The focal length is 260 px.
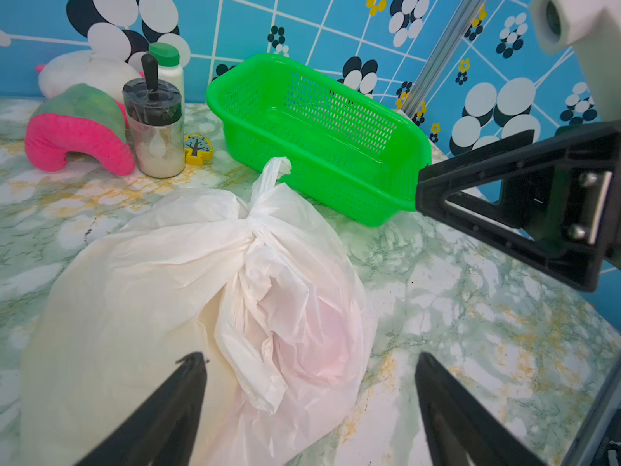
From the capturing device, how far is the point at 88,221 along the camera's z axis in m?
0.31

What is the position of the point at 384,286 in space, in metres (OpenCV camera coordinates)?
(0.112, 0.075, 0.407)

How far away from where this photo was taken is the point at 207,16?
0.44 meters

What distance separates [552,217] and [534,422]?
0.38 metres

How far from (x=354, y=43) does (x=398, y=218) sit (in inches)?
16.16

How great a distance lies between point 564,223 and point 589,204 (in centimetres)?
1.1

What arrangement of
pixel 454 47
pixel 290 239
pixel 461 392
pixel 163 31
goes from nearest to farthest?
pixel 461 392
pixel 290 239
pixel 163 31
pixel 454 47

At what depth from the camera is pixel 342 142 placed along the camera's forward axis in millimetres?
585

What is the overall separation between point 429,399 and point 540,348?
0.50m

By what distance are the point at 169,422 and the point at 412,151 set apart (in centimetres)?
55.0

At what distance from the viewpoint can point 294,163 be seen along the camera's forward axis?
1.293ft

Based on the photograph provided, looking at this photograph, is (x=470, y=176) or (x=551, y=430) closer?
(x=470, y=176)

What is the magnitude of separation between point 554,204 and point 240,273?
22.4cm

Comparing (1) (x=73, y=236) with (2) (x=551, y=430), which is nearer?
(1) (x=73, y=236)

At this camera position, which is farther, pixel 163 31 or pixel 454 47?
pixel 454 47

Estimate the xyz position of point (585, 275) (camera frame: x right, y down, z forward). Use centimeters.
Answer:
(11.7, 1.7, 11.5)

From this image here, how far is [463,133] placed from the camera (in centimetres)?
73.8

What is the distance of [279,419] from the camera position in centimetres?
24.3

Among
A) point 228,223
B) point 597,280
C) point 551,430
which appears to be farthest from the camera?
point 551,430

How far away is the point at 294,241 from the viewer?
0.27 m

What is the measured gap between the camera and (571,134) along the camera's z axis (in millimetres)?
106

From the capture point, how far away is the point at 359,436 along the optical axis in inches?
11.24

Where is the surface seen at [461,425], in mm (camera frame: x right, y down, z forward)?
(42, 50, 76)
